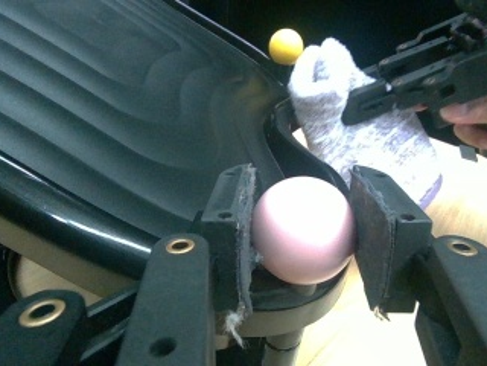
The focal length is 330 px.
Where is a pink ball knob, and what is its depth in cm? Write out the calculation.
Pixel: (302, 229)
Edge pixels: (302, 177), (302, 284)
Size in pixels = 284 - 177 = 107 px
True size: about 3.3 cm
Distance from the camera = focal length * true size / size in pixels = 330 * 3.3 / 107 = 10.2 cm
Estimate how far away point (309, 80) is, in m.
0.232
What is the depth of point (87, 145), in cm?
14.9
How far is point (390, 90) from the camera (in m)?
0.232
